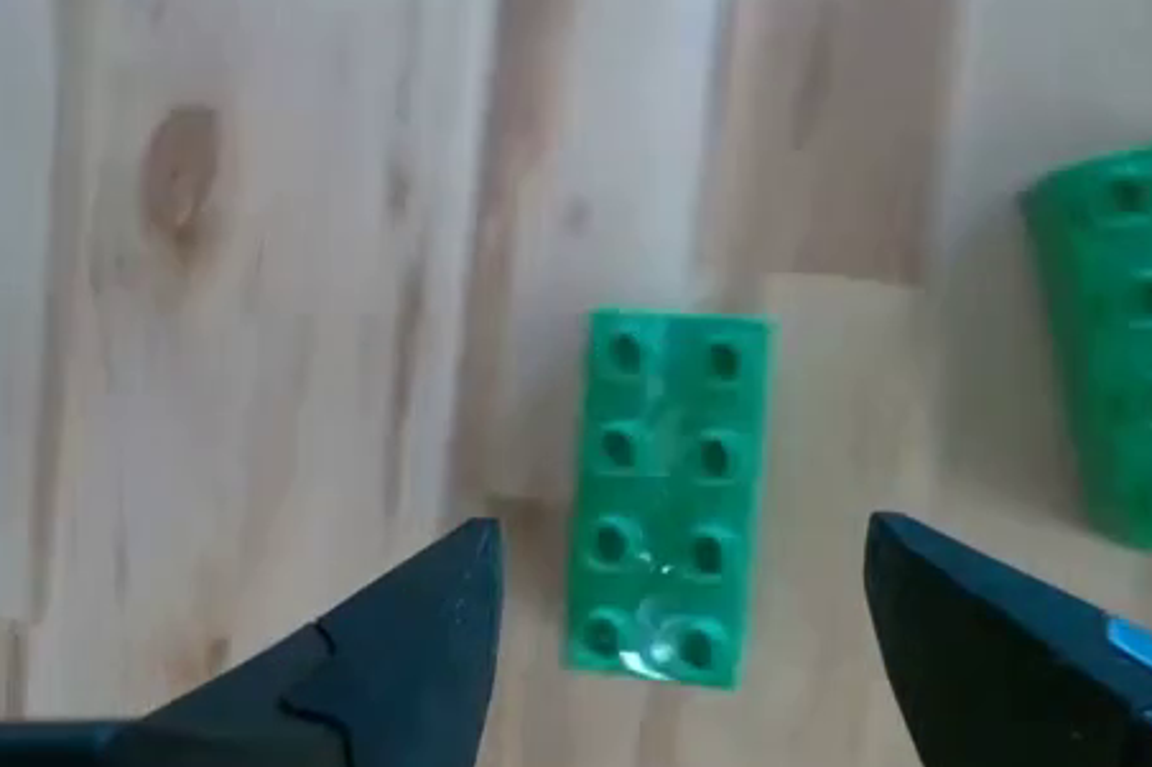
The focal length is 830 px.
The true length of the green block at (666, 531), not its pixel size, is 0.06 m.
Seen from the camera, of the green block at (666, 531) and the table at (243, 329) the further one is the table.
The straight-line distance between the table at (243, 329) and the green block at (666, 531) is 0.10 m.
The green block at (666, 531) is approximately 0.03 m in width.
